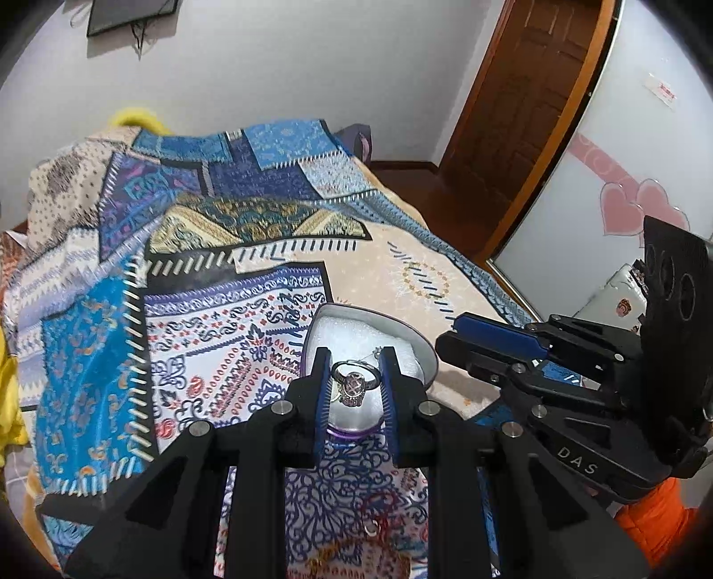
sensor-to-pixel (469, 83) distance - 146 centimeters
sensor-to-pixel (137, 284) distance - 17 centimeters
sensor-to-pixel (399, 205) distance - 53 centimeters
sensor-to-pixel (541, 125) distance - 118 centimeters
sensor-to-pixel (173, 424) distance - 14 centimeters
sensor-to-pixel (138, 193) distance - 31 centimeters
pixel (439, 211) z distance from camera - 171 centimeters
